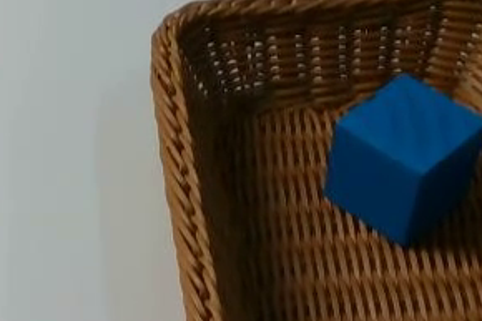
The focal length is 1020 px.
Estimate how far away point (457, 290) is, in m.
0.480
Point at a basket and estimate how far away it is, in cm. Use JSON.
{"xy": [183, 197], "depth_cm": 45.2}
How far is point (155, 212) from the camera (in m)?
0.532
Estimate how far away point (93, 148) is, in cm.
56.6
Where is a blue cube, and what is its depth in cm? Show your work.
Pixel: (404, 157)
Edge pixels: (363, 222), (438, 92)
Size in the image = √((438 - 363)² + (222 - 92)²) = 150 px
True size ≈ 7.0 cm
Distance = focal length · true size / size in the image = 1020 · 7.0 / 150 = 47.6 cm
